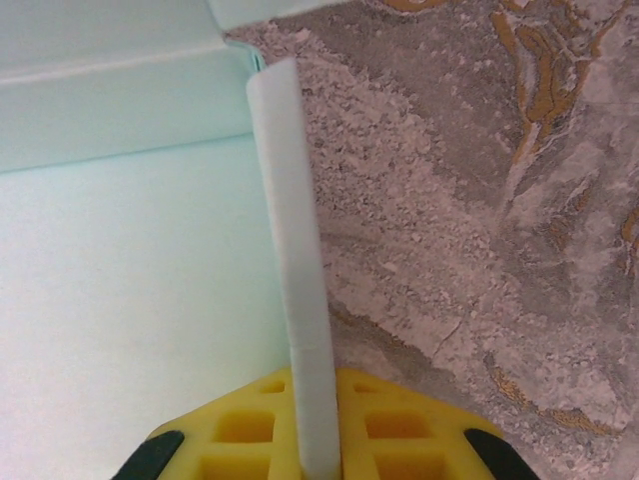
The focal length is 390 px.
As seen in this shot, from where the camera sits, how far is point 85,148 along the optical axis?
9.0cm

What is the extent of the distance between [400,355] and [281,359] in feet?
0.097

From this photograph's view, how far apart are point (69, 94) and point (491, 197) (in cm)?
10.2

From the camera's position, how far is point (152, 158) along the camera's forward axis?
0.091 metres

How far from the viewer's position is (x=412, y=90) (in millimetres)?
92

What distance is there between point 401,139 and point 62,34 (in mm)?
82

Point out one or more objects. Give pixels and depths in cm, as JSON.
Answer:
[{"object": "box", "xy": [120, 250], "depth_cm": 9.2}]

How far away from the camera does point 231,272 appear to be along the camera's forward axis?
0.307 ft

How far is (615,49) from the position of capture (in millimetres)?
91

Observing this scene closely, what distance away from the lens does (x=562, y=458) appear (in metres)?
0.098

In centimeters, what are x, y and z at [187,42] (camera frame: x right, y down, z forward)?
(-3.1, -4.6, 9.0)

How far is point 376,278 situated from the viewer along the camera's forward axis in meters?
0.095

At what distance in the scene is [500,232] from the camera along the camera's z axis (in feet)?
0.308

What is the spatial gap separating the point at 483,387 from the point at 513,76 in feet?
0.248

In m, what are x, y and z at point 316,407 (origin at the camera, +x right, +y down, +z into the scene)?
(-0.001, 0.026, 0.059)
